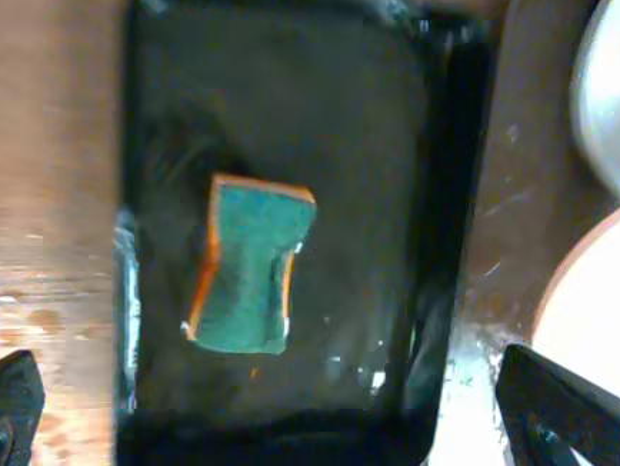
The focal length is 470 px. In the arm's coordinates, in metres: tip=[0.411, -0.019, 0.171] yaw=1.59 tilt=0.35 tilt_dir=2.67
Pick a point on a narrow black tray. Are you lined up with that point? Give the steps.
Narrow black tray: at (323, 85)
Going straight down, the gripper lands at: (222, 228)
Error right in the image ≈ 0.061 m
Error up in the image ≈ 0.078 m
Image right, in the arm's axes = (cos(yaw), sin(yaw)) = (cos(1.59), sin(1.59)) = (-0.019, 1.000)
Image up, in the arm's axes = (-sin(yaw), cos(yaw)) = (-1.000, -0.019)
Move = error right * image right + error up * image up = 0.061 * (-0.019, 1.000) + 0.078 * (-1.000, -0.019) = (-0.079, 0.060) m
Goal = tip + move = (0.411, -0.019) + (-0.079, 0.060) = (0.332, 0.041) m
Length of the move = sqrt((-0.079)^2 + 0.060^2) = 0.099 m
Lined up (within 0.02 m)? 0.099 >= 0.02, so no
